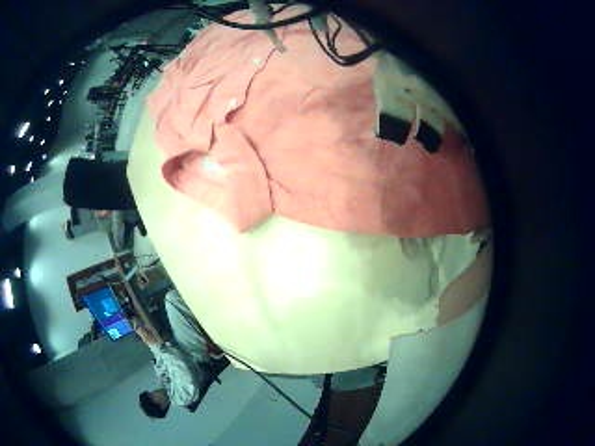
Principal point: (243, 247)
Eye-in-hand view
Prompt: Quick check: how far is the shirt at (298,131) from point (276,184)?
Response: 55 millimeters

Prompt: Work out how far point (188,329) is from point (365,197).
Response: 1018 millimeters

Prompt: Is the camera more than 60 millimeters away from the shirt at (298,131)? True or false?
Response: true

Prompt: Quick one: point (158,316) nearer the lens than point (313,255)? True or false?
Response: false

Prompt: For this image, determine the depth of point (365,197).
Response: 78 millimeters

